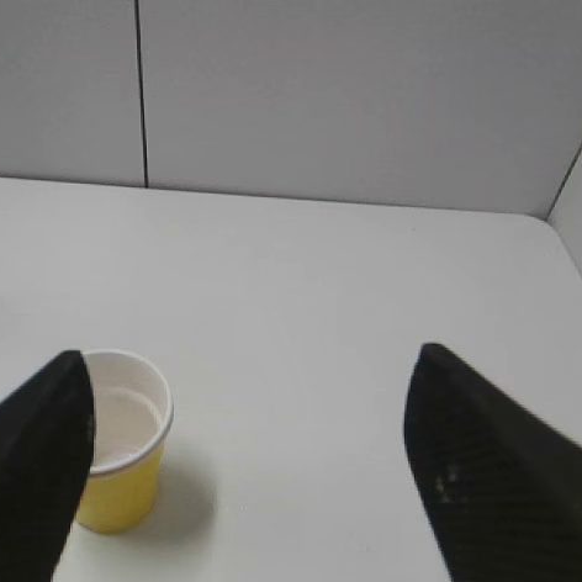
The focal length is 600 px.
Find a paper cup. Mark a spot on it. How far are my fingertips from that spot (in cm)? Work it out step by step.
Where the fingertips would meet: at (254, 400), depth ≈ 12.1 cm
Paper cup: at (132, 400), depth ≈ 31.8 cm
Forward = object depth - fingertip depth = 31.8 - 12.1 = 19.7 cm
Right of the fingertips ≈ -6.6 cm
Down from the fingertips ≈ 4.1 cm
Straight-line distance = √(forward² + right² + down²) = √(19.7² + (-6.6)² + 4.1²) = 21.2 cm
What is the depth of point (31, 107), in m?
0.51
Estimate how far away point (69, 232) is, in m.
0.50
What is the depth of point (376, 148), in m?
0.53
